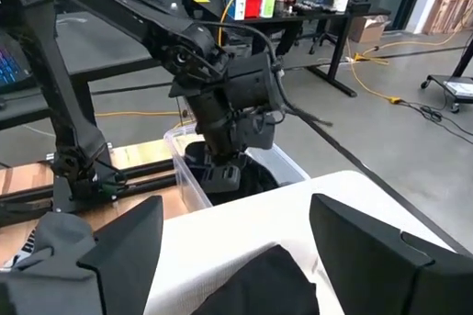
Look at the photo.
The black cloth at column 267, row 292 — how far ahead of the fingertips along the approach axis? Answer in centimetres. About 18.8cm
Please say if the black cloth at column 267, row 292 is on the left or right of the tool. Right
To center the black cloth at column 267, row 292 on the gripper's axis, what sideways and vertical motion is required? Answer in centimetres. 5.9cm right, 23.3cm down
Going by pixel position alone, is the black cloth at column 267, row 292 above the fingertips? No
